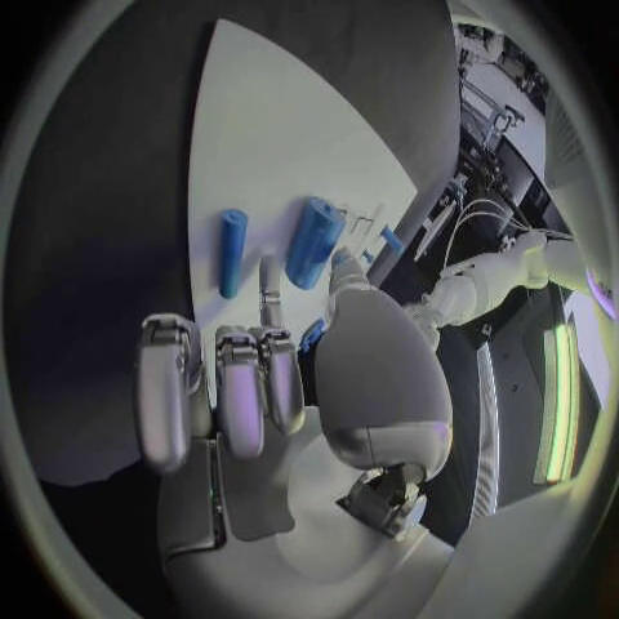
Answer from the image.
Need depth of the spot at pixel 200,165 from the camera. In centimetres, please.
6

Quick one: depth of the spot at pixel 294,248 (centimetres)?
15

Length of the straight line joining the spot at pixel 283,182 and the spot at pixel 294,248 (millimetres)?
50

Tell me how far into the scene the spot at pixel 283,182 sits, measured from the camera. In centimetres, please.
10

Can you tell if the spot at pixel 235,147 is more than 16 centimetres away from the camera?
no

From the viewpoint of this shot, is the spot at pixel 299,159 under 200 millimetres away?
yes

